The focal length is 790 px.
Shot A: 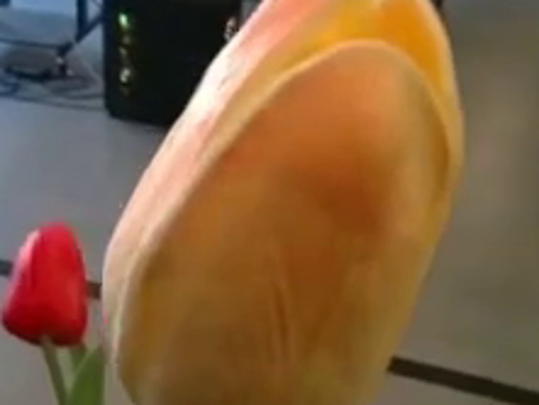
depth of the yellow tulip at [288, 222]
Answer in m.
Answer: 0.08 metres.
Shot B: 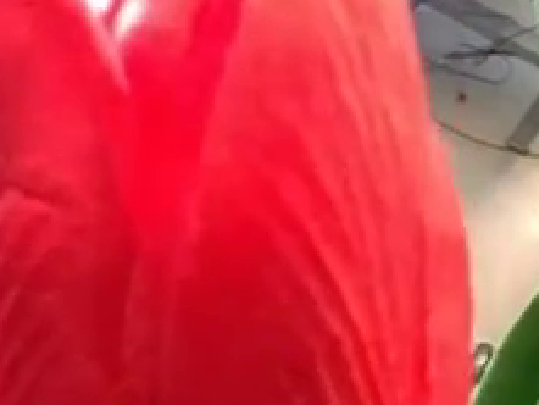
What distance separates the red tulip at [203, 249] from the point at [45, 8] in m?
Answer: 0.02 metres.
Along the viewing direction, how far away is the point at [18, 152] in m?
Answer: 0.06 metres.
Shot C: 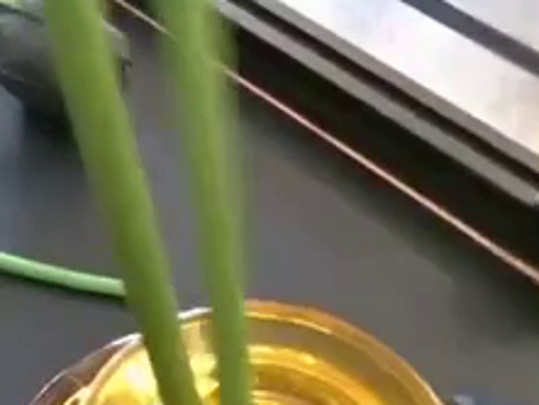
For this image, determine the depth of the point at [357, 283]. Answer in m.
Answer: 0.23 metres.
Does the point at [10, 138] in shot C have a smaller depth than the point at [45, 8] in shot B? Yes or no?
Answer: No.
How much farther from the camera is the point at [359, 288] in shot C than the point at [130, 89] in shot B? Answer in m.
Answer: 0.16 metres.
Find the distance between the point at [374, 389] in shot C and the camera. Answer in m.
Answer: 0.10 metres.
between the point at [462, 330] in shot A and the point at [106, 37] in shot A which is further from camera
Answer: The point at [106, 37] in shot A.
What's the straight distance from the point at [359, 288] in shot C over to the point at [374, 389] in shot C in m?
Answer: 0.13 metres.
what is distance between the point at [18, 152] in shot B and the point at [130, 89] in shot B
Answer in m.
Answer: 0.01 metres.
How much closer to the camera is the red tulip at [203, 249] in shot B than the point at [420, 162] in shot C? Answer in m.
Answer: 0.19 metres.
